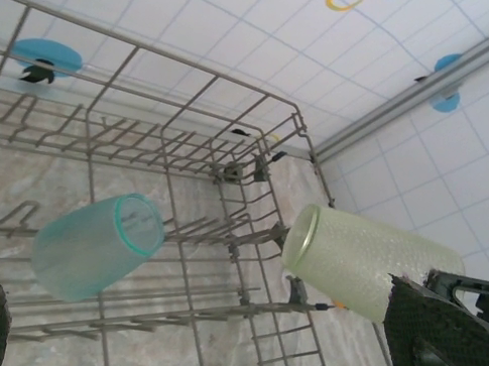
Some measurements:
| the teal tumbler @ [89, 248] side relative to gripper (left/right) | left |
| the teal tumbler @ [89, 248] offset from fingertips along pointing direction (inches) | 6.9 |
